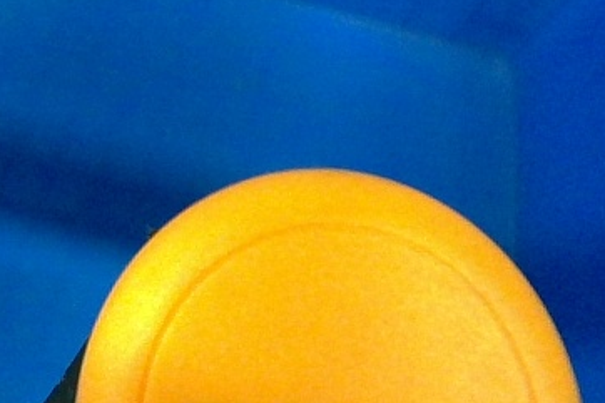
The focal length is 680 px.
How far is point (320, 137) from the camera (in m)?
0.34
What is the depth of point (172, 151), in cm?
33.1
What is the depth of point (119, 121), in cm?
33.6
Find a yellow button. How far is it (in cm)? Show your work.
Location: (333, 350)
Edges: (91, 335), (559, 335)
Size in pixels = 559 - 91 = 468 px
Physical size ≈ 4.6 cm
Depth = focal length * physical size / size in pixels = 680 * 4.6 / 468 = 6.7 cm
